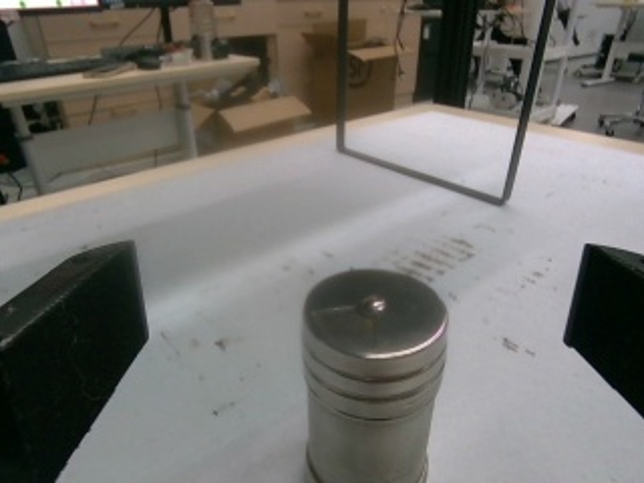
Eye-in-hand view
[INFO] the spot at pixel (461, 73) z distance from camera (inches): 56.8
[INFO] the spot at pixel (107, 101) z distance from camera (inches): 84.4
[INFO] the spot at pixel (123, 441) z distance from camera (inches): 6.8
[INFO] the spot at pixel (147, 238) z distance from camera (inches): 12.5
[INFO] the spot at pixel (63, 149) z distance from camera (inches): 60.0
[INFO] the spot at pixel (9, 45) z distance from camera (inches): 52.8
